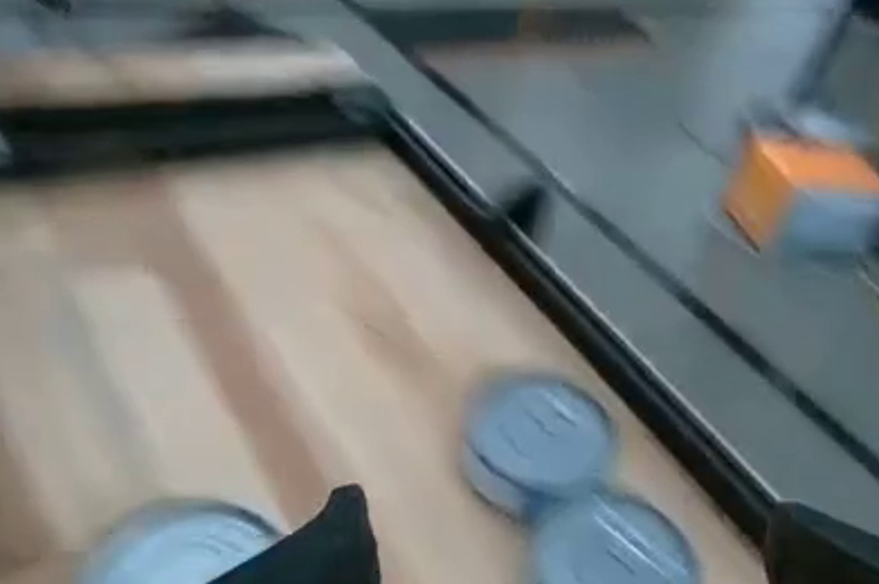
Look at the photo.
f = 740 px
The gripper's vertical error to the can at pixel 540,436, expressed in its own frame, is 4.0 in down.
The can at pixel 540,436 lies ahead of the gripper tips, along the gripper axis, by 10.7 in.
